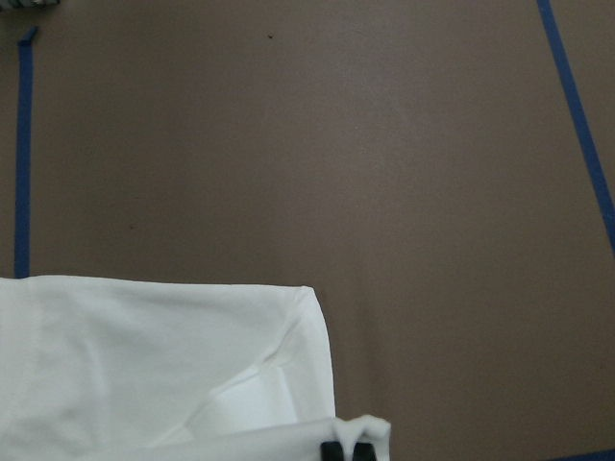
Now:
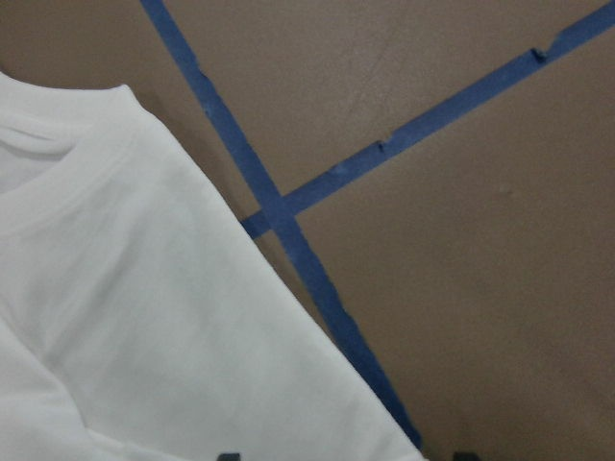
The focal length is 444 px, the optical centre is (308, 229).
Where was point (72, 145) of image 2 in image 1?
out of view
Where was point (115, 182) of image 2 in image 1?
out of view
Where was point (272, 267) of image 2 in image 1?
out of view
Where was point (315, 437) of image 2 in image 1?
out of view
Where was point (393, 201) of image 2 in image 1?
out of view
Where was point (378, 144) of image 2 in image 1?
out of view
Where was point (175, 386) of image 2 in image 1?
out of view
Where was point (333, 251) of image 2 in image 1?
out of view
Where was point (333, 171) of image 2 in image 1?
out of view
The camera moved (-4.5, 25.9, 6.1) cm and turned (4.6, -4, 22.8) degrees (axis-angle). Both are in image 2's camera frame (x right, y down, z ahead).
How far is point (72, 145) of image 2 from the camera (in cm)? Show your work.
Same point in image 1: out of view, so can't triangulate
Estimated depth ≈ 21.0 cm
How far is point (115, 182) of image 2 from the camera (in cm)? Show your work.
Same point in image 1: out of view, so can't triangulate
Estimated depth ≈ 19.7 cm
